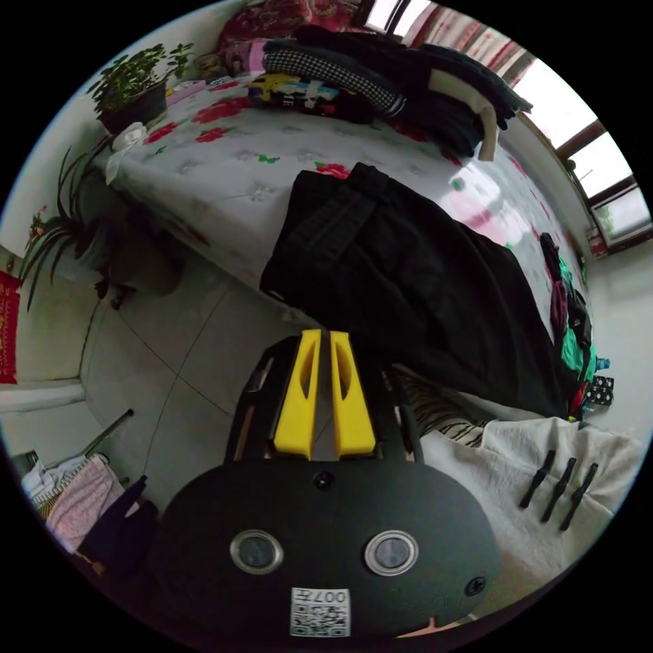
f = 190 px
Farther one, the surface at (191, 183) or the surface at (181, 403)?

surface at (181, 403)

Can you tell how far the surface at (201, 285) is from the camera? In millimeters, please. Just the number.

1187

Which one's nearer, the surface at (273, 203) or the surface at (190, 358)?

surface at (273, 203)

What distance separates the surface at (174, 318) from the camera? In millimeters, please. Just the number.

1119

